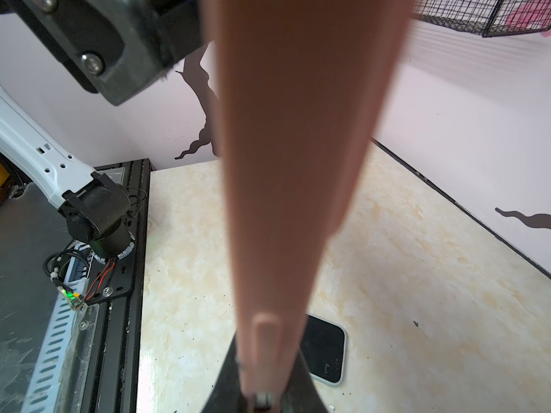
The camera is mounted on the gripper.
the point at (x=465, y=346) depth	14.4 inches
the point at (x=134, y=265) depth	16.5 inches
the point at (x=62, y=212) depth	13.5 inches
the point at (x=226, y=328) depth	14.2 inches
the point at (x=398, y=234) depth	20.1 inches
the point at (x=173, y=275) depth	16.4 inches
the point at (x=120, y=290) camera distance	15.1 inches
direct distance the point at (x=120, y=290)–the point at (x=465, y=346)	21.5 inches
